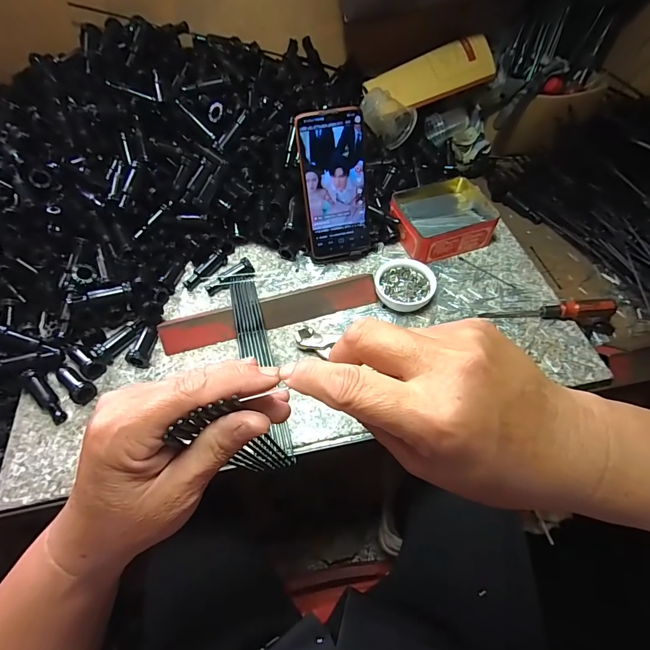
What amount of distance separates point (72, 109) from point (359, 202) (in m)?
0.40

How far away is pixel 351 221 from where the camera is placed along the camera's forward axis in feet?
1.59

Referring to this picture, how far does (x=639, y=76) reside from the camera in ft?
2.08

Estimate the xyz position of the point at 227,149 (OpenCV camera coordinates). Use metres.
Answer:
(-0.131, -0.235, 0.508)

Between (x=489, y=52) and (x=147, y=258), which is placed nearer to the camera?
(x=147, y=258)

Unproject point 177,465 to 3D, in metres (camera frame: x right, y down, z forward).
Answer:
(-0.069, 0.066, 0.178)

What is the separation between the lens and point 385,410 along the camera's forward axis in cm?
14.4

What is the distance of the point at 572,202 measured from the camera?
576mm

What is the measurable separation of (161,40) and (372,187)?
0.37 meters

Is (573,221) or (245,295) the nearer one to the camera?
(245,295)

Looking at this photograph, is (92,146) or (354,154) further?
(92,146)

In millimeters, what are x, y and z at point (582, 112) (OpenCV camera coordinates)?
(441, -365, 649)

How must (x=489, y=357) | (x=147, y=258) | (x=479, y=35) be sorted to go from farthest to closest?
(x=479, y=35) → (x=147, y=258) → (x=489, y=357)

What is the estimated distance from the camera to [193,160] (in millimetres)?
504

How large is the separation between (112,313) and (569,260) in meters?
0.62

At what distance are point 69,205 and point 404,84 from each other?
533 mm

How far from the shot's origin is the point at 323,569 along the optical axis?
94.5 centimetres

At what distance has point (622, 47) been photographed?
0.65 meters

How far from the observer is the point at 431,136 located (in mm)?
659

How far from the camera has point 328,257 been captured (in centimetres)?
50.6

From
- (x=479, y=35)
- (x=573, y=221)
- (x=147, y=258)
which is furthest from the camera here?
(x=479, y=35)

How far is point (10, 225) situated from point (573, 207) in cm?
76.7

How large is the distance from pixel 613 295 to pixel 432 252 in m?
0.26
